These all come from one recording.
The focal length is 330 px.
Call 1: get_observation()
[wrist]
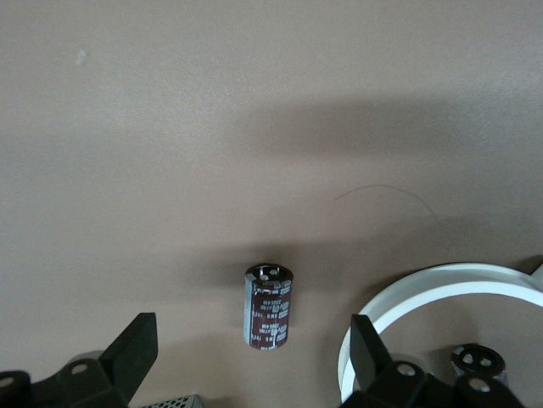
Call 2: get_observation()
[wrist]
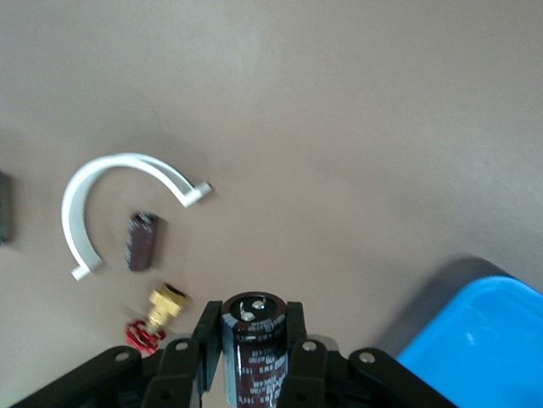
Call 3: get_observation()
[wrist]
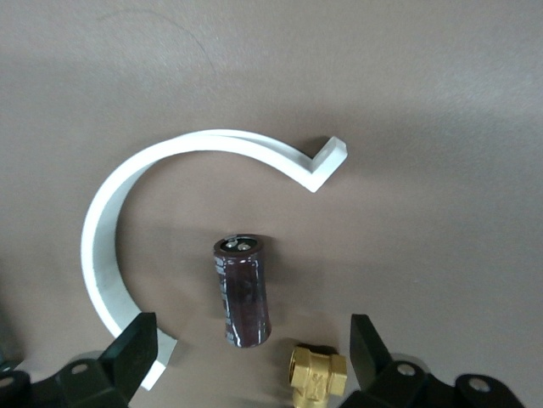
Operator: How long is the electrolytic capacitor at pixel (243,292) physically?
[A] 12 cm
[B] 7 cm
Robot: [B] 7 cm
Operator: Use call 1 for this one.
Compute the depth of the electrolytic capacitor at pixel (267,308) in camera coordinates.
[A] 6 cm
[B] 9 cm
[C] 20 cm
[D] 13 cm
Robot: [C] 20 cm
